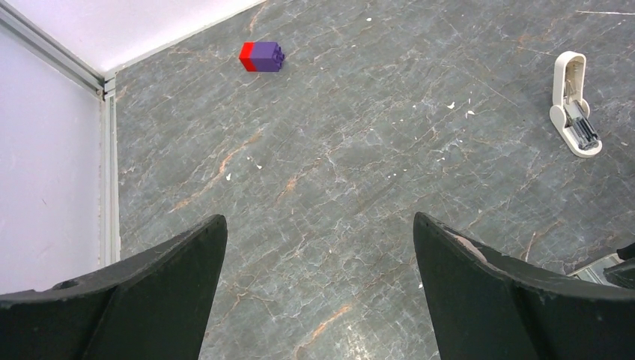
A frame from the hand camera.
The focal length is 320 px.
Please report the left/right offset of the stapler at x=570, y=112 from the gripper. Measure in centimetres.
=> 27.5 cm to the right
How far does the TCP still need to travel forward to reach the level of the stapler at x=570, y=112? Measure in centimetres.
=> about 20.0 cm
